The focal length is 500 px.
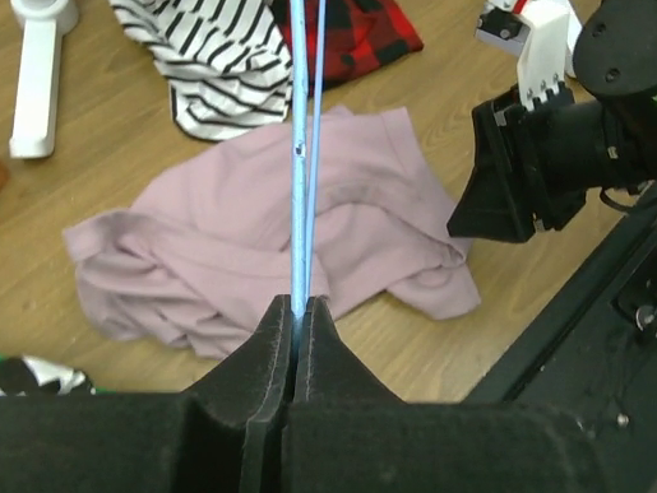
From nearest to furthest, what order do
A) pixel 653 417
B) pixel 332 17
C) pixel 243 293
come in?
pixel 243 293 → pixel 653 417 → pixel 332 17

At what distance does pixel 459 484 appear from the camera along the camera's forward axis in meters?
0.030

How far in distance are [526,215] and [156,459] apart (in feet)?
1.149

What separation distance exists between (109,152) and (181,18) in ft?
0.473

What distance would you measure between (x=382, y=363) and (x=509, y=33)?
268 mm

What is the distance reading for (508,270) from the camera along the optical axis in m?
0.470

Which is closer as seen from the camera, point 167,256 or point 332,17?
point 167,256

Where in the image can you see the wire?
[299,124]

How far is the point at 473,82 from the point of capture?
55.1 cm

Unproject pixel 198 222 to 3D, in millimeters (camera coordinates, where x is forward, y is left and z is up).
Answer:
(410, 107, 20)

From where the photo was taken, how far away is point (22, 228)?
0.434m

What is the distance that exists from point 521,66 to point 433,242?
0.177 m

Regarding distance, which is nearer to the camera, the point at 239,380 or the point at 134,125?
the point at 239,380

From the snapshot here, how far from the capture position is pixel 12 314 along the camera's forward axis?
406 millimetres

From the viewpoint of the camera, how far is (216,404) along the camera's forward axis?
2.82 inches

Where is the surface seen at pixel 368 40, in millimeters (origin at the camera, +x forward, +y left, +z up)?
(532, -42, 221)

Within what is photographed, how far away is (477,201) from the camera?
0.377 meters

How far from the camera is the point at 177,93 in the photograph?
19.59 inches
